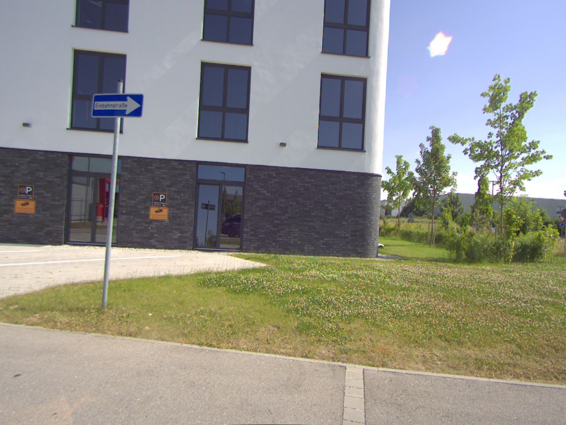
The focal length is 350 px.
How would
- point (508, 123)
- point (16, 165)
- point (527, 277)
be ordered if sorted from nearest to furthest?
point (527, 277) < point (16, 165) < point (508, 123)

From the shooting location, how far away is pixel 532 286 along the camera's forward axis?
7.07 metres

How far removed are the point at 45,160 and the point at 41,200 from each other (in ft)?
4.05

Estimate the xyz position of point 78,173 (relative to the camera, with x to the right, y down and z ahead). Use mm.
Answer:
(-6803, -1258, 11399)

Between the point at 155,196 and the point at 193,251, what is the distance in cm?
242

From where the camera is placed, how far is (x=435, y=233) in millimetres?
22132

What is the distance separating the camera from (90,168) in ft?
36.7

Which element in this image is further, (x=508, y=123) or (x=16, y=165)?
(x=508, y=123)

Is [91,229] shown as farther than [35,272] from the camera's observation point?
Yes

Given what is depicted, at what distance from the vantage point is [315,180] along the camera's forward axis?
39.6ft

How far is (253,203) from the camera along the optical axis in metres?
11.8

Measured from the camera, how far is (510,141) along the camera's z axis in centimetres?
1264

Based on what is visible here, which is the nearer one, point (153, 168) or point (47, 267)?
point (47, 267)

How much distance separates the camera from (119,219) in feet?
36.7

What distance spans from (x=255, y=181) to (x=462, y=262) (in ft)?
22.7

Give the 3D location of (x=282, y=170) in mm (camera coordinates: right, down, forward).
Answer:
(-21, -1391, 11944)

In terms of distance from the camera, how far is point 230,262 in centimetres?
861

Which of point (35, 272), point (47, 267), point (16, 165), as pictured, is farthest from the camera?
point (16, 165)

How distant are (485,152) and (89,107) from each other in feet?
47.0

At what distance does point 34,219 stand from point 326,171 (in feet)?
31.7

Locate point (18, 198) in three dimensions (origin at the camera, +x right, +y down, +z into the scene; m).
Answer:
(-8.39, -0.41, 10.81)

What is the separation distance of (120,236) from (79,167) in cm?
254

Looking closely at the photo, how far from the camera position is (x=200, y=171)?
1165 cm
